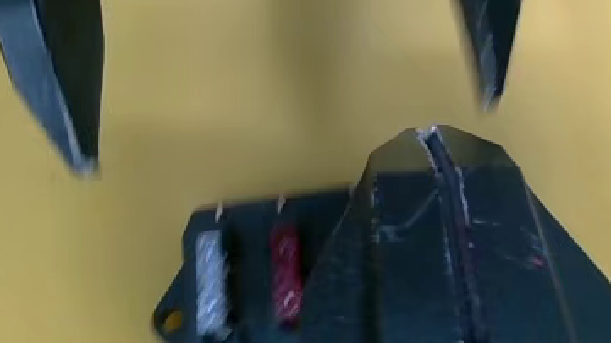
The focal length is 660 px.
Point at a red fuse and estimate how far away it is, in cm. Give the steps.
Pixel: (286, 235)
Edges: (283, 222), (289, 325)
Span in pixels = √((289 - 283)² + (325 - 222)²) = 103 px
True span ≈ 2.4 cm
Depth = focal length · true span / span in pixels = 660 · 2.4 / 103 = 15.4 cm
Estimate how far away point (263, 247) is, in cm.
15.5
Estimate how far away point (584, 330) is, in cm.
6.1
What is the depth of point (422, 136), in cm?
9.0
